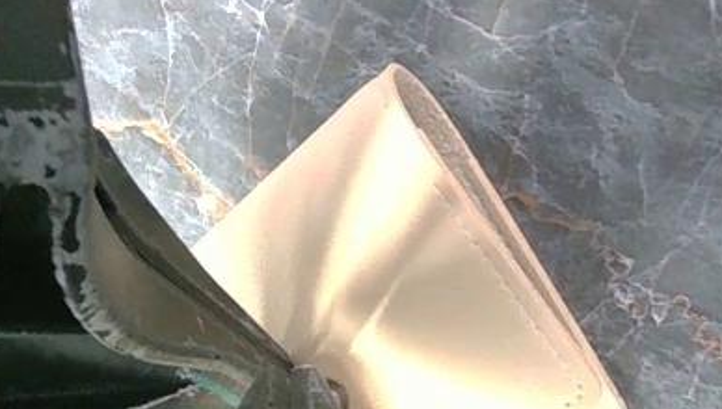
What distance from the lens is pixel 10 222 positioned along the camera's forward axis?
0.085 meters

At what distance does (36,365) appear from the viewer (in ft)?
0.376

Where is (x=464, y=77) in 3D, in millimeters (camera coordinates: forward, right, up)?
(160, 19, 24)

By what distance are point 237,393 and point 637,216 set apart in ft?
0.257

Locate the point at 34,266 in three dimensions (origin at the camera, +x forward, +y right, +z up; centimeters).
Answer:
(8.9, -3.7, -0.7)

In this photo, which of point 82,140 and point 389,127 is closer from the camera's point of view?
point 82,140

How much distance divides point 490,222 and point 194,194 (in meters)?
0.085

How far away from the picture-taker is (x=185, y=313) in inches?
4.80

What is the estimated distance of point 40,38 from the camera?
0.067 m

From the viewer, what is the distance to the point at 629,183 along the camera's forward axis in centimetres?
14.5

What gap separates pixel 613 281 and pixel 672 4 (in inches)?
1.87

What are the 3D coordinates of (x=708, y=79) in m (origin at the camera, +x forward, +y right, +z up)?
(0.137, 0.056, 0.020)

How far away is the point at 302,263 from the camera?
0.169 meters

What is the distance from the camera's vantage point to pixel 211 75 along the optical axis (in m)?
0.194

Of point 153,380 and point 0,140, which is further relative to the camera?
point 153,380

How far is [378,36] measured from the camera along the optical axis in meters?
0.169

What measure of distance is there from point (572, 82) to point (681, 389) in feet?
0.189

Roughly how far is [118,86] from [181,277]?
0.100 metres

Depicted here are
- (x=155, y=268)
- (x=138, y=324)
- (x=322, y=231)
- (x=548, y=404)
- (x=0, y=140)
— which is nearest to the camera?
(x=0, y=140)

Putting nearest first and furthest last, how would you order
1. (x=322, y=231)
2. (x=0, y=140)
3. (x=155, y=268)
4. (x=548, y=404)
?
(x=0, y=140), (x=155, y=268), (x=548, y=404), (x=322, y=231)

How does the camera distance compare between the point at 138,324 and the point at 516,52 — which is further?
the point at 516,52

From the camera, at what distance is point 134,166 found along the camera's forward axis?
21.2 cm

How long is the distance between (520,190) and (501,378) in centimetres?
3.6
